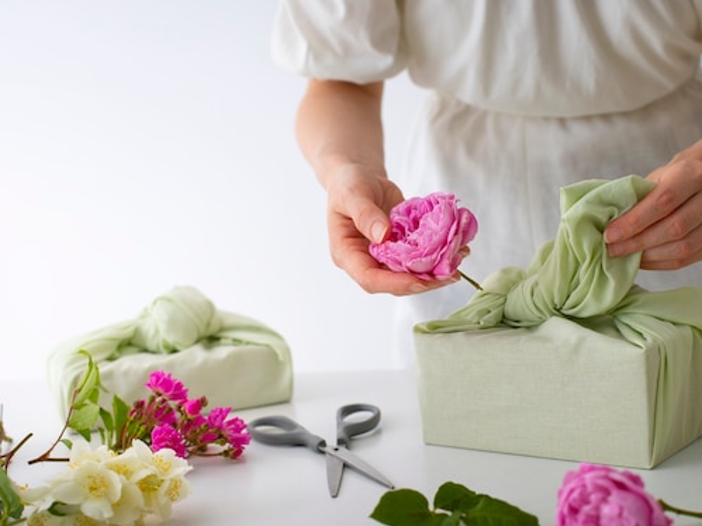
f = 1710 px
Do you know how wide the metal scissors at column 317, row 443 is? I need it in m. Number only.
0.07
From where this photo was taken, how far away is the white flower cluster at column 104, row 494? I need it in m. Number only.
1.14
